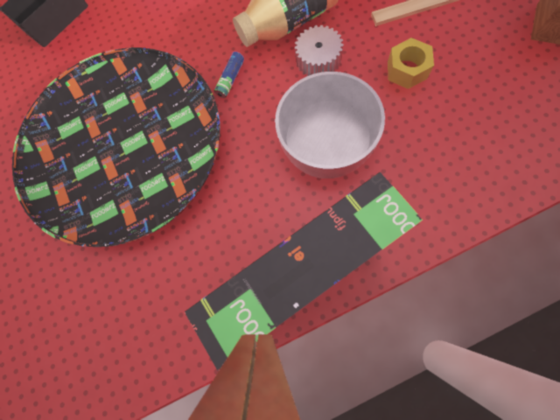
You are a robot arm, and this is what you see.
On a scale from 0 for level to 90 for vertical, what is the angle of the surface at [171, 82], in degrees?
15°
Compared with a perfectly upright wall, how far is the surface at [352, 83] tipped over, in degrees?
3°
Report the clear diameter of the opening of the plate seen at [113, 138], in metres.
0.220m
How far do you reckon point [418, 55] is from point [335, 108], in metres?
0.099m
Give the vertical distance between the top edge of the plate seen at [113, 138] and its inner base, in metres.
0.016m
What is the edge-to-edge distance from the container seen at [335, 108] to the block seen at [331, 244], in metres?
0.042m
